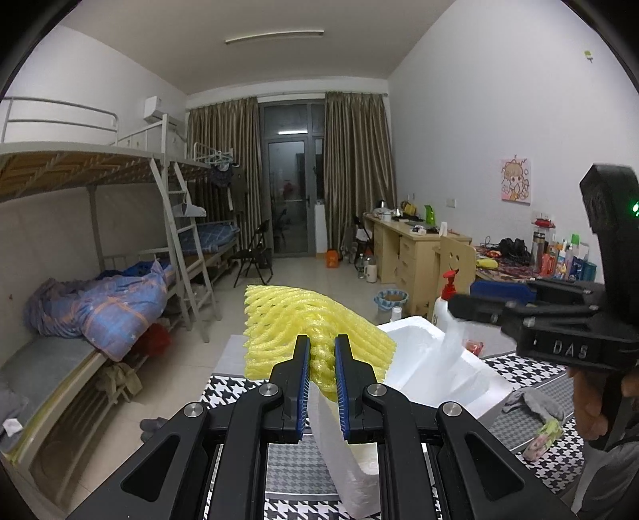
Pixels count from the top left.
the surface at (530, 245) or the surface at (429, 119) nearer camera	the surface at (530, 245)
the surface at (465, 191) z distance from camera	1.83 metres
the surface at (445, 179) distance from viewpoint	2.15 metres
far object the surface at (232, 379) vs the surface at (143, 175)	the surface at (143, 175)
the surface at (425, 130) distance to camera	2.33 metres
